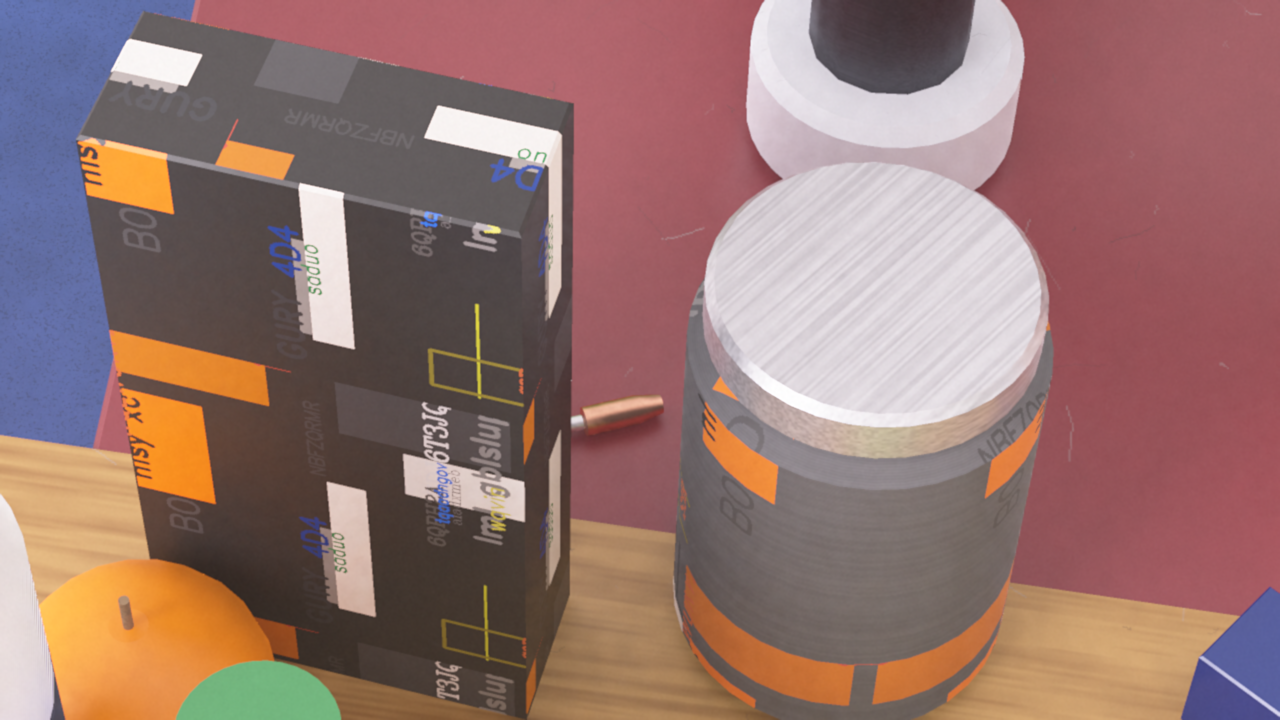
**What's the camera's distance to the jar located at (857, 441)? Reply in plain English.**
The depth is 66.0 centimetres.

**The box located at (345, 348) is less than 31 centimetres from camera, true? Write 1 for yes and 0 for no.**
0

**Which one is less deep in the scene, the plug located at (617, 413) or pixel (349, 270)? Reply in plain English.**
Looks like pixel (349, 270).

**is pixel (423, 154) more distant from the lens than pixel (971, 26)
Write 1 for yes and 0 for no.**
0

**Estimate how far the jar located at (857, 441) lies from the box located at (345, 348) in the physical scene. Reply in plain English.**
Around 11.0 centimetres.

